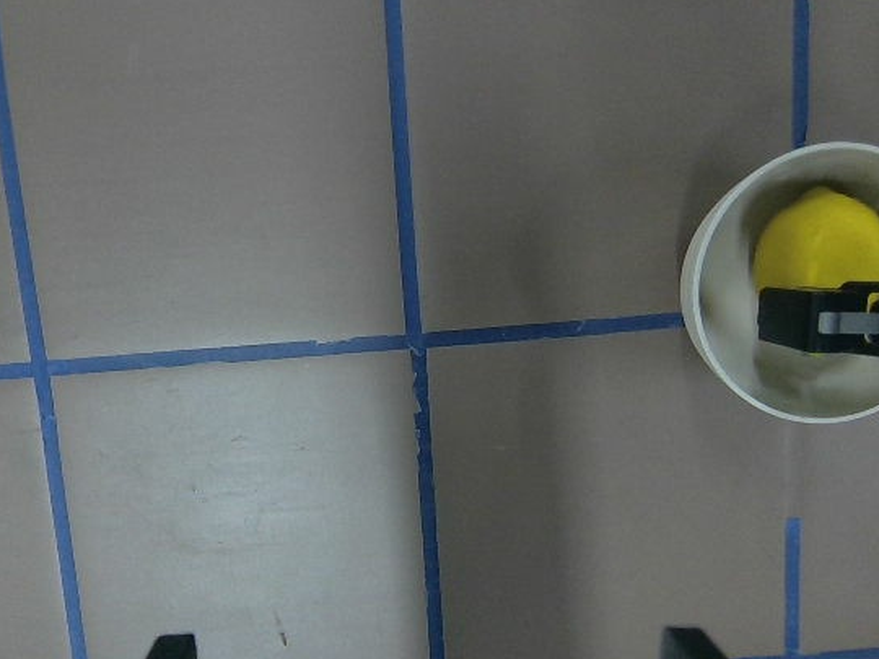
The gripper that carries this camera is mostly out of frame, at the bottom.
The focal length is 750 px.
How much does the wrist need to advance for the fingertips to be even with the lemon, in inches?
10.7
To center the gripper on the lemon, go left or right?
right
